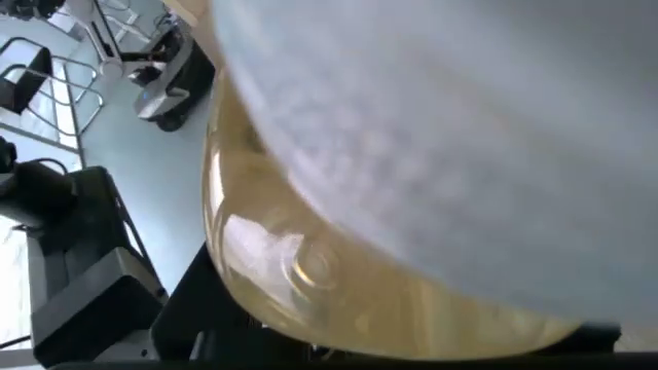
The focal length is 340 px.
Estimate the distance between the camera and the spot at (116, 151).
2.19 m
which is nearer, the spot at (149, 109) or the spot at (37, 117)
the spot at (149, 109)
which one closer to camera, the spot at (140, 72) or the spot at (57, 118)?
the spot at (140, 72)
What distance is the spot at (172, 196) from the camera at?
1.74 m
Depth of the spot at (172, 70) from the viewer?
1.73 m
The spot at (140, 72) is how far from the spot at (37, 117)?
1.43 m
The spot at (172, 196) to the spot at (172, 70), how far?
0.66 m
